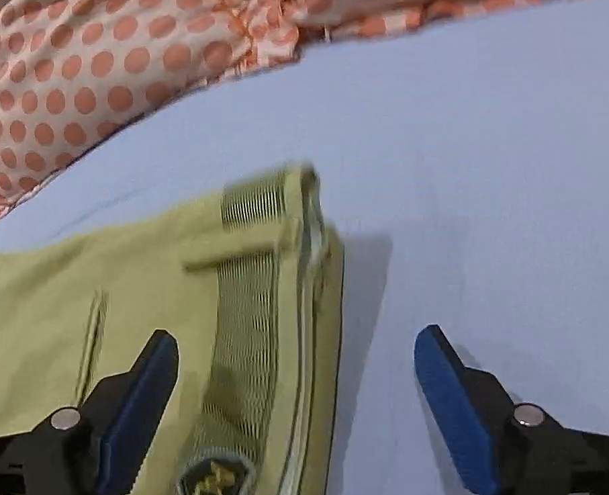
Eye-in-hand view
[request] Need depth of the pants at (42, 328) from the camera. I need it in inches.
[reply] About 7 inches from the camera.
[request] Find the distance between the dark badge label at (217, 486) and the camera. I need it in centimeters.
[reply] The dark badge label at (217, 486) sits about 10 centimeters away.
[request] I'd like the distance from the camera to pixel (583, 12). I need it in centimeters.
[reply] The camera is 21 centimeters from pixel (583, 12).
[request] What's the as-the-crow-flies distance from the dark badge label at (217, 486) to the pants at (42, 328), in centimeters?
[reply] roughly 13 centimeters
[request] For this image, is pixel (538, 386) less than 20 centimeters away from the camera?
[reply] Yes
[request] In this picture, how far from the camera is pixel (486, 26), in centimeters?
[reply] 24 centimeters, roughly.
